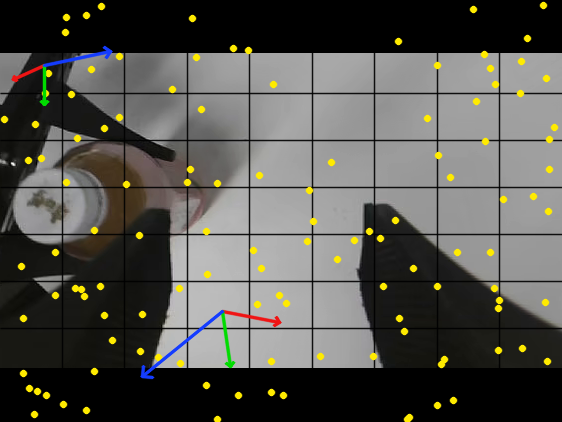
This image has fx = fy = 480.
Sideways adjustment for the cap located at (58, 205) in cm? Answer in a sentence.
The horizontal offset in the image from the tool tip to the cap located at (58, 205) is 7.7 cm to the left.
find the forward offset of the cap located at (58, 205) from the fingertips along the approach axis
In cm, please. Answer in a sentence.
The approach depth from the fingertips to the cap located at (58, 205) is about 5.9 cm.
